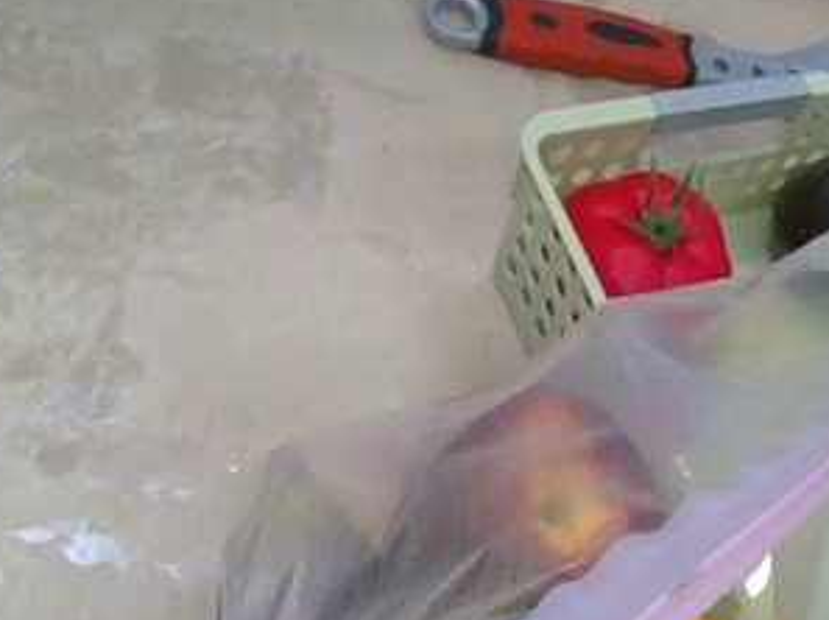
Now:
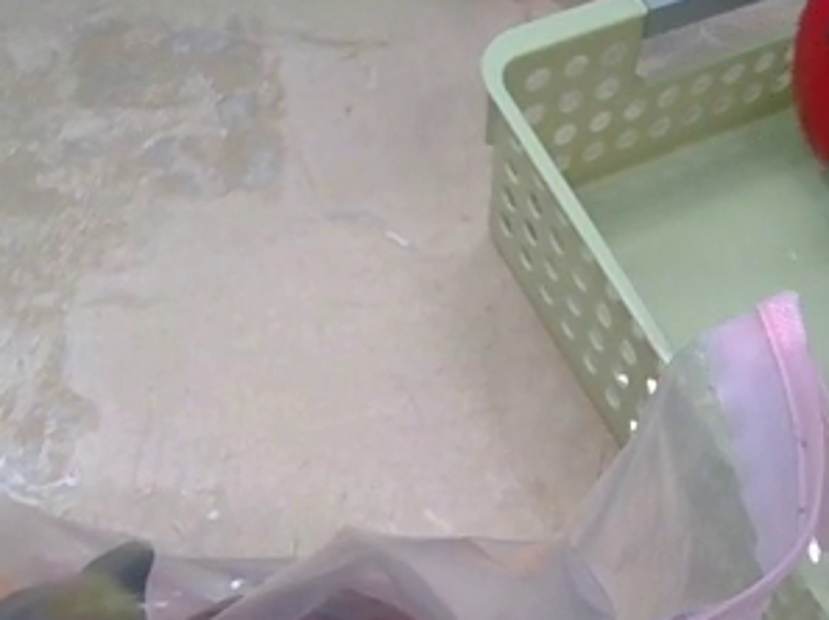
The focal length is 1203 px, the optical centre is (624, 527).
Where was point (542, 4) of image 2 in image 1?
[559, 89]
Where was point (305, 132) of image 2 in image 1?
[347, 161]
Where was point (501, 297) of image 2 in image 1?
[495, 327]
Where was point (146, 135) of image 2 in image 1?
[212, 140]
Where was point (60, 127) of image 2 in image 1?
[138, 120]
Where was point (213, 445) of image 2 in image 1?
[240, 410]
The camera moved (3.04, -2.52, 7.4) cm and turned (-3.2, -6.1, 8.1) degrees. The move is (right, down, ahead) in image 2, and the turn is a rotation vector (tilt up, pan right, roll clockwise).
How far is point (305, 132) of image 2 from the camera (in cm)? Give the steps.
Same point in image 1: (347, 161)
Lens distortion: small
Corrected for the turn = (347, 161) rotated by (3.2, 6.1, -8.1) degrees = (422, 129)
Parallax in x = 422 − 305 = 117 px
Pixels from centre = 422 − 624 = -202 px
Depth = (focal length × move right − pixels from centre × move ahead) / parallax = (1203 × 3.04 − (-202) × 7.4) / 117 = (3657.12 − (-1494.8)) / 117 = 5151.92 / 117 = 44.0 cm
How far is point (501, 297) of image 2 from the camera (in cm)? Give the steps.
Same point in image 1: (495, 327)
Lens distortion: small
Corrected for the turn = (495, 327) rotated by (3.2, 6.1, -8.1) degrees = (591, 270)
Parallax in x = 591 − 501 = 90 px
Pixels from centre = 591 − 624 = -33 px
Depth = (focal length × move right − pixels from centre × move ahead) / parallax = (1203 × 3.04 − (-33) × 7.4) / 90 = (3657.12 − (-244.2)) / 90 = 3901.32 / 90 = 43.3 cm
